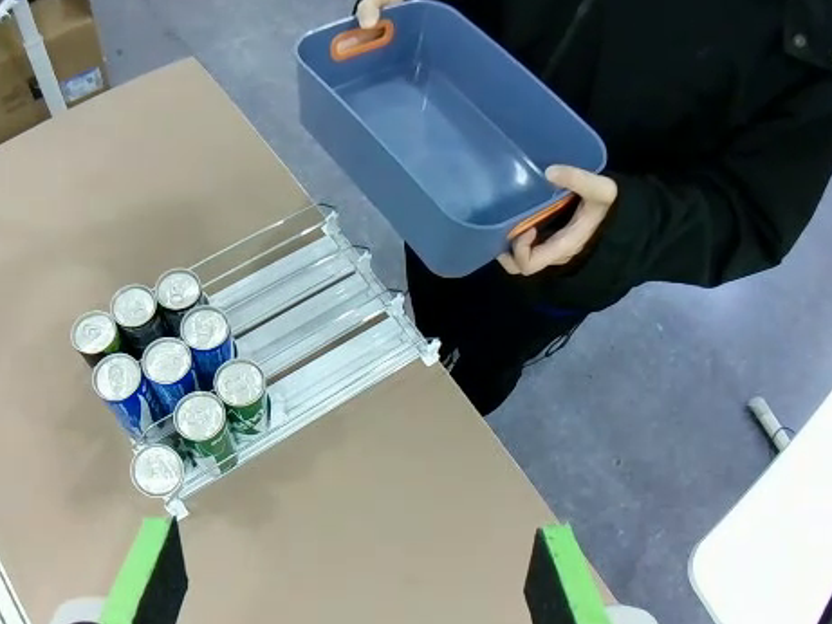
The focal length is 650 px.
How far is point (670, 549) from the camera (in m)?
1.65
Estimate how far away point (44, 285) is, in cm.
82.5
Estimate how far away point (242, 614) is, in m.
0.68
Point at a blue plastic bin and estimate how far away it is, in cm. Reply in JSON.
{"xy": [441, 125], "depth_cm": 65.2}
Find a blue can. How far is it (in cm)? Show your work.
Location: (168, 367)
Edges: (158, 339), (179, 397)
Size in the image = √((179 - 158)² + (397 - 339)²) = 62 px
True size ≈ 6.4 cm
Distance from the camera = focal length × true size / size in the image = 650 × 6.4 / 62 = 67.1 cm
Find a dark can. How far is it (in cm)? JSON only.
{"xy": [96, 339], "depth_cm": 66.4}
